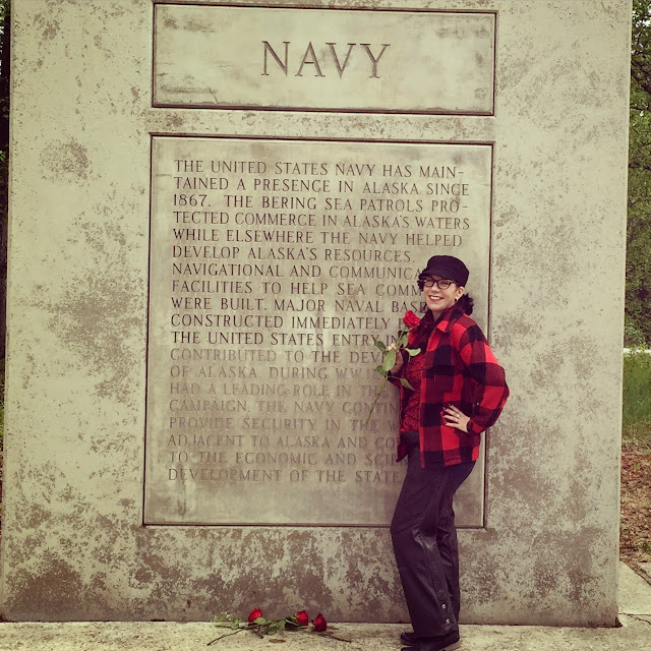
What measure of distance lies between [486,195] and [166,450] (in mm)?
2249

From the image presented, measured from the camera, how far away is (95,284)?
13.7 ft

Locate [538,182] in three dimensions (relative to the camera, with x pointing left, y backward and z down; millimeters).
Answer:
(-1166, -4215, -782)

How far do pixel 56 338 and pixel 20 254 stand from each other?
0.49 meters

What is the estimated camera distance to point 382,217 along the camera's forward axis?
425 centimetres

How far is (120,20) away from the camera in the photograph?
414 centimetres

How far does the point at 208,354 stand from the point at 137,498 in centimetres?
87

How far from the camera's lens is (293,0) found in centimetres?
420

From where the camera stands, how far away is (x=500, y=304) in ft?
13.9

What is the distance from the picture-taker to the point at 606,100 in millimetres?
4195

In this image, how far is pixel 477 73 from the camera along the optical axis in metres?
4.21

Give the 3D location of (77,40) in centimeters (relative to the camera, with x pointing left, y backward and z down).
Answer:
(133, -413, -153)

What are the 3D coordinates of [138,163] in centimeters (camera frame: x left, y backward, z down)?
(101, -418, -88)

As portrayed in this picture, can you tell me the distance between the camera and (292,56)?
4.21m

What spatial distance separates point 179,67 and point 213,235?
3.03 ft

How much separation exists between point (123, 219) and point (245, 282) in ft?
2.43

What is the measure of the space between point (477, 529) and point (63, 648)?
7.32ft

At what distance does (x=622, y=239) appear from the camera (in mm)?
4227
